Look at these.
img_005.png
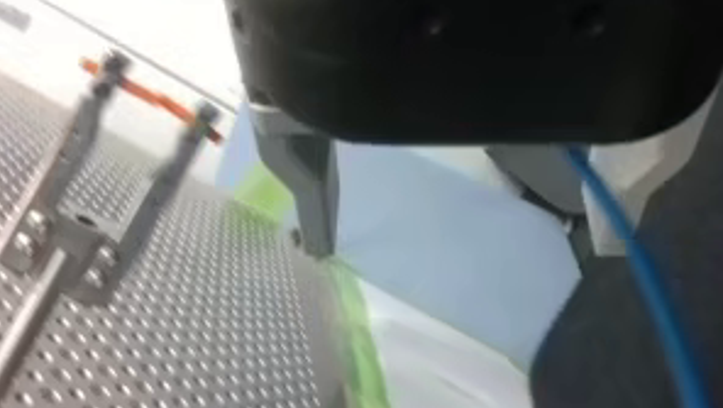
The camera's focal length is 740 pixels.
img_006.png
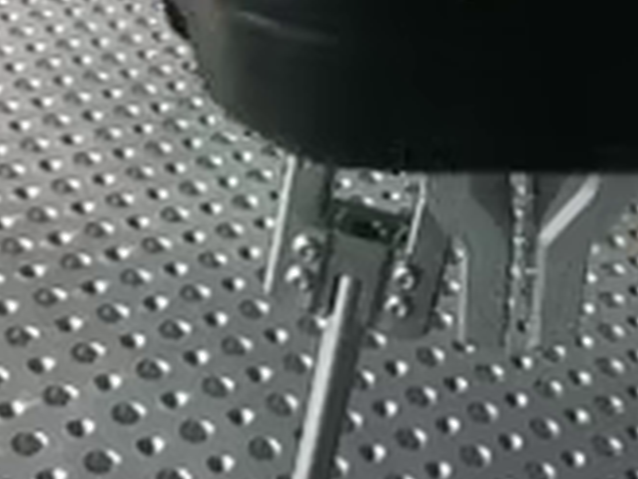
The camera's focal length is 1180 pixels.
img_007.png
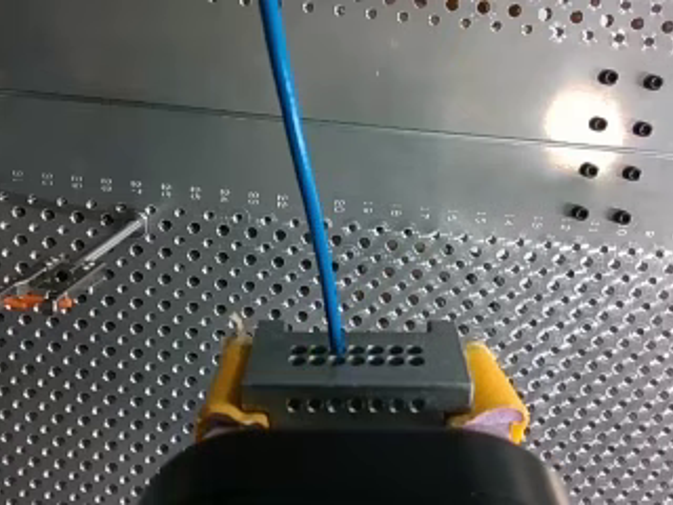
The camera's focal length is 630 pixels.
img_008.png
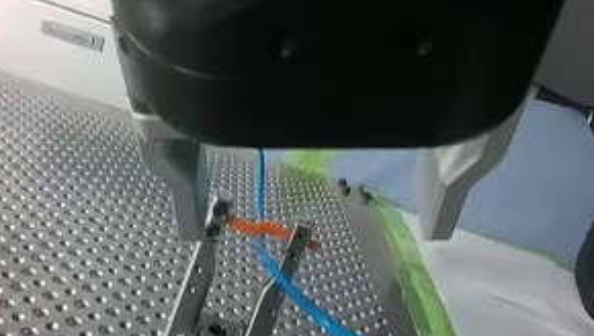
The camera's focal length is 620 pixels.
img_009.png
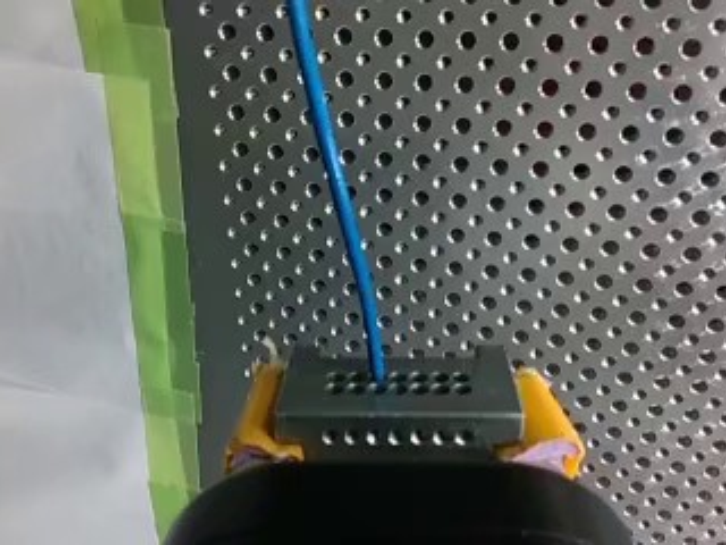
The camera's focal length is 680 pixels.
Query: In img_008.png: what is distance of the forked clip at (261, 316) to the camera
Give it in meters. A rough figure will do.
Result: 0.19 m
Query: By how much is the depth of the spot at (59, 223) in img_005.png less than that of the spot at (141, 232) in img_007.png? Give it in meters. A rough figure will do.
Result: 0.24 m
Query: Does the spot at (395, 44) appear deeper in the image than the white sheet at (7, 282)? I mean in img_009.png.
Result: nope
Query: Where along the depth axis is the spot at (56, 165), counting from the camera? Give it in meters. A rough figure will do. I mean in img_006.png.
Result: 0.44 m
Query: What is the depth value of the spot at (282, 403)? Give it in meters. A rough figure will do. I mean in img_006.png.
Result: 0.36 m
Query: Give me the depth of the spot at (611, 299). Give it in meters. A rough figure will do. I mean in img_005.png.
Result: 0.85 m
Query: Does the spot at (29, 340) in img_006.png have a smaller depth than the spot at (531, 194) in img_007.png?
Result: yep
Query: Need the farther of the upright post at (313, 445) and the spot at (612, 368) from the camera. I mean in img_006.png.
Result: the spot at (612, 368)
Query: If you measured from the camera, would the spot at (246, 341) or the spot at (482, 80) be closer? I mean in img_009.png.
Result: the spot at (482, 80)
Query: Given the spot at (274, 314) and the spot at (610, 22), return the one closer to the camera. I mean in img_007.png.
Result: the spot at (610, 22)
